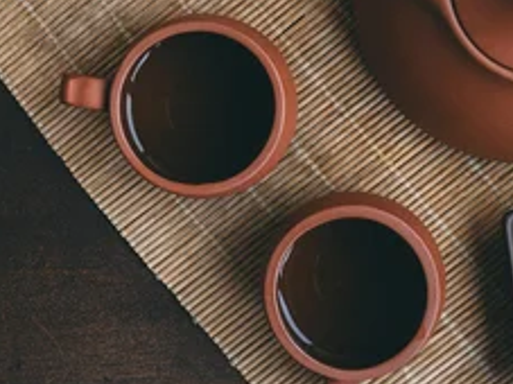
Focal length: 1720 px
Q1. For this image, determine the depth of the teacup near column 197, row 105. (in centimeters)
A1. 69.9 cm

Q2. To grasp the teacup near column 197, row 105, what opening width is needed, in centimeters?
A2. 7.3 cm

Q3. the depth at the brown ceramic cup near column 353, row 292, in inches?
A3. 27.4 in

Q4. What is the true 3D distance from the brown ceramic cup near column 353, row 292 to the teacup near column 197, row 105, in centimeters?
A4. 9.9 cm

